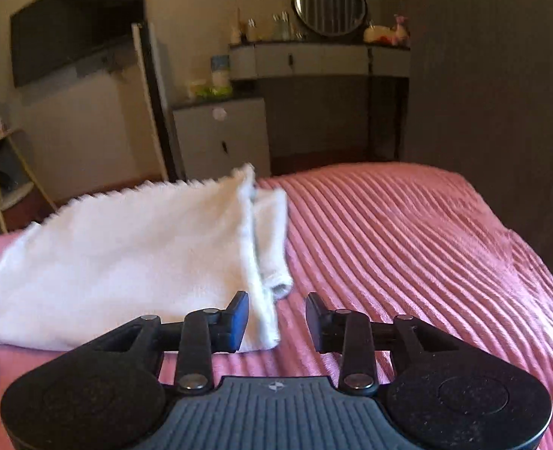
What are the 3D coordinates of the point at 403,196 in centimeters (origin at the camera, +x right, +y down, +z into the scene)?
(15.2, -3.5, 31.5)

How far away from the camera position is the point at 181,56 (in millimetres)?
1280

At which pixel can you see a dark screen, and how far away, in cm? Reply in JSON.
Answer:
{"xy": [76, 38], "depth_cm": 103.8}

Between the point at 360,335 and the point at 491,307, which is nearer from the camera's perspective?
the point at 360,335

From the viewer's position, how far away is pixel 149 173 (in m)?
1.680

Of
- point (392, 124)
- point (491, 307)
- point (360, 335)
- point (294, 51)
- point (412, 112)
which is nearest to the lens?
point (360, 335)

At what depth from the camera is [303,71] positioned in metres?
1.115

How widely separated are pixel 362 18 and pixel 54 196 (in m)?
2.329

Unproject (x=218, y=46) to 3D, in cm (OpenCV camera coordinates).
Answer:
(-31.3, -96.9, 128.4)

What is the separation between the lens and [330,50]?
1.071 meters

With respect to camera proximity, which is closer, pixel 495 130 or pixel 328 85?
pixel 495 130

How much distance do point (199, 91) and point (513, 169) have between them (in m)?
1.443

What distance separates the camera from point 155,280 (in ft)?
0.774

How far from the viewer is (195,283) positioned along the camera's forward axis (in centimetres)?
22.6

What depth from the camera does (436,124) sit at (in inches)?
42.27

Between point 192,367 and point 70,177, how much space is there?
2.058 metres

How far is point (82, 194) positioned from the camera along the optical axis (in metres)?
1.622

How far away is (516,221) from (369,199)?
85.0cm
